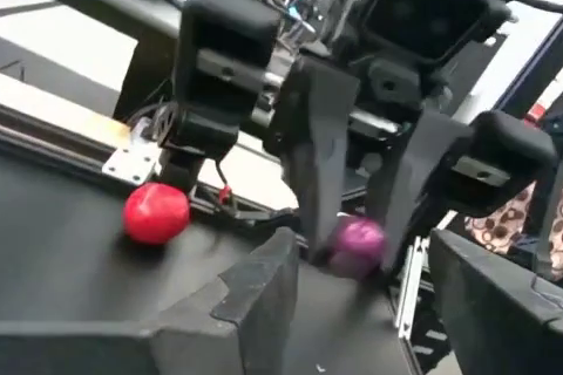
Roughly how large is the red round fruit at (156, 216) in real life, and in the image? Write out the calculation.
True size ≈ 6.8 cm
Edges: (156, 183), (156, 244)
Size in pixels = 244 − 183 = 61 px
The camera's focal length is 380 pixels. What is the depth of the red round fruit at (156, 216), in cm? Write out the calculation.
Distance = focal length × true size ÷ size in pixels = 380 × 6.8 ÷ 61 = 42.4 cm
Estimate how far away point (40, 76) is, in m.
2.218
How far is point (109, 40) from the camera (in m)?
3.163
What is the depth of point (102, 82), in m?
2.537
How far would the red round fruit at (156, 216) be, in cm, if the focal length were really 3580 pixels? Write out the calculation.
Distance = focal length × true size ÷ size in pixels = 3580 × 6.8 ÷ 61 = 399.1 cm
